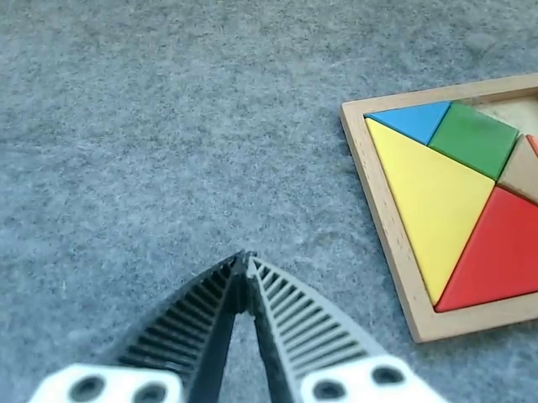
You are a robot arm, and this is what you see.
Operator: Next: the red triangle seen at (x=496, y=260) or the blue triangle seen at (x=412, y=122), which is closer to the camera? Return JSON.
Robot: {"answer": "red triangle"}
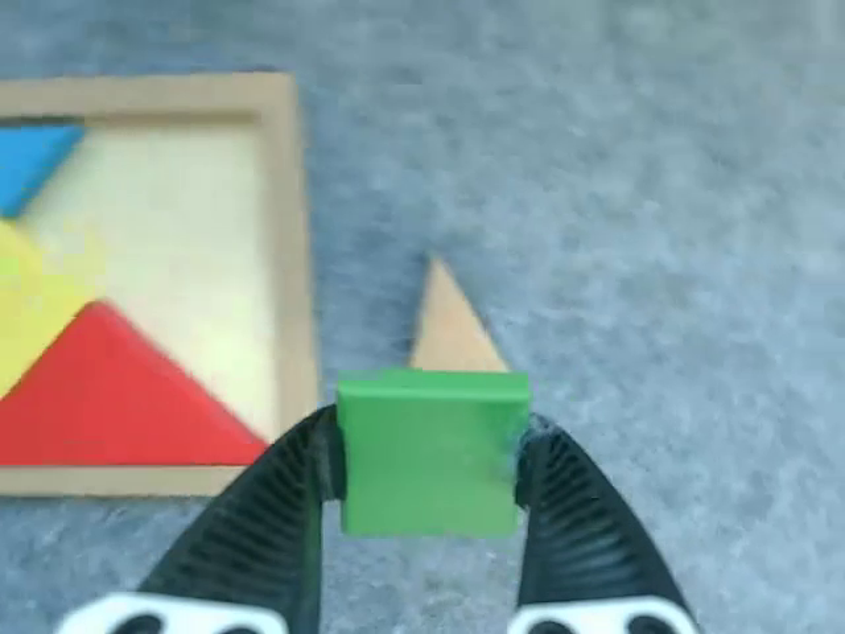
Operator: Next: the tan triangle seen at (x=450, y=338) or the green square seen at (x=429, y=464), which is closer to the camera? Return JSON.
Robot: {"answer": "green square"}
